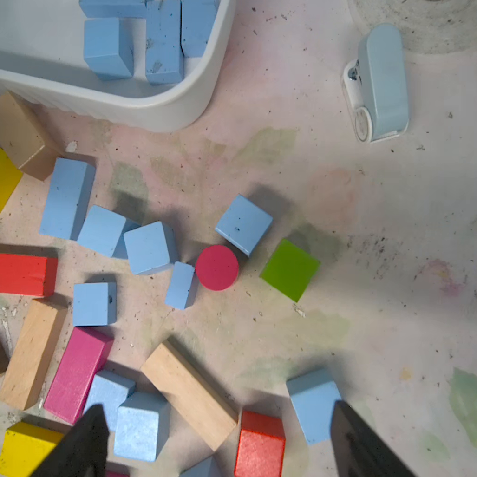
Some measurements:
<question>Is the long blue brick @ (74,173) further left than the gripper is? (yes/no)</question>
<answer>yes</answer>
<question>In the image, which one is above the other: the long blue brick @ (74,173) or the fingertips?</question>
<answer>the long blue brick @ (74,173)</answer>
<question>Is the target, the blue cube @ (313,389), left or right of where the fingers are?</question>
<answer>right</answer>
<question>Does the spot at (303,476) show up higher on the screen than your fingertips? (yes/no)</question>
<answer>no</answer>
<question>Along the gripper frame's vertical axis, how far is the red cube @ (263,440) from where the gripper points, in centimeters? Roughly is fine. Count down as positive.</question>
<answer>11</answer>
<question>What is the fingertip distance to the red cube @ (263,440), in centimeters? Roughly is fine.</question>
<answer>13</answer>
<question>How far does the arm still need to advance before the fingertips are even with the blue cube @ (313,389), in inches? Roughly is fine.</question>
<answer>3</answer>
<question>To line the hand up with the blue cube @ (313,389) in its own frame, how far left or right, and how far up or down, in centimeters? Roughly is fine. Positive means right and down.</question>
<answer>6, 8</answer>
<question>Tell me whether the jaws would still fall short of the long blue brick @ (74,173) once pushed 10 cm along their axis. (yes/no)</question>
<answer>yes</answer>
